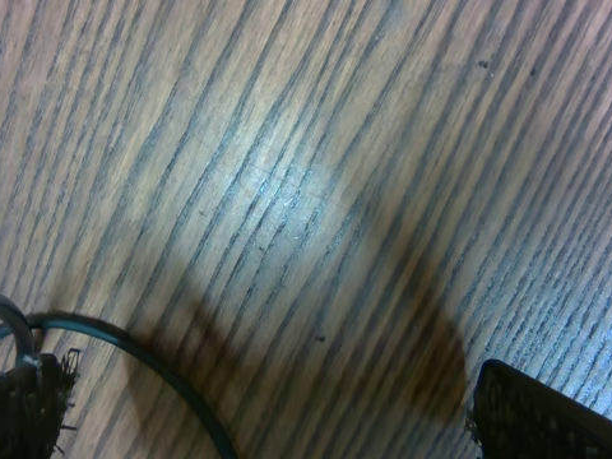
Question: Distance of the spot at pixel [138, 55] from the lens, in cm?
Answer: 11.4cm.

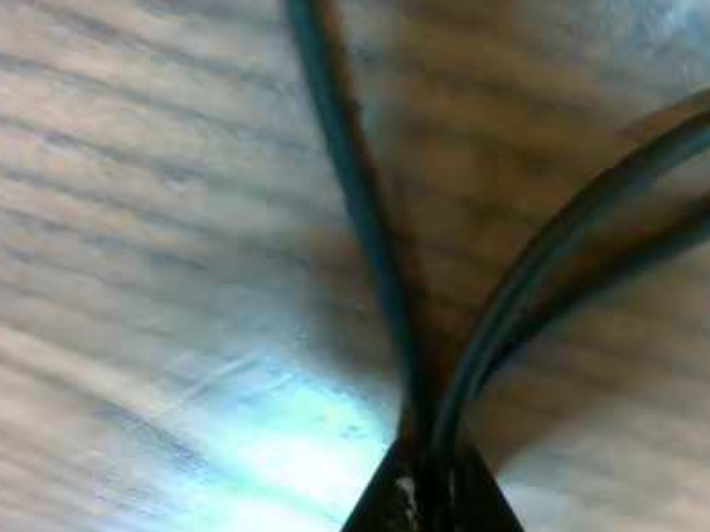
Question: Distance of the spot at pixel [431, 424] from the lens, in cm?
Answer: 9.2cm.

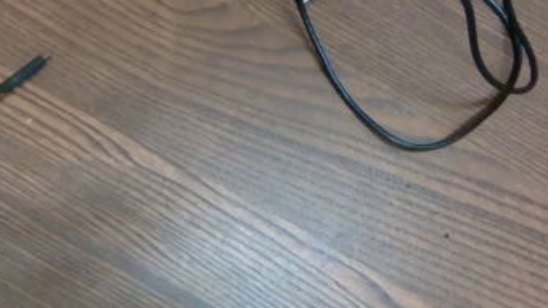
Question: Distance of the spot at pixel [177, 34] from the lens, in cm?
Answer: 36.9cm.

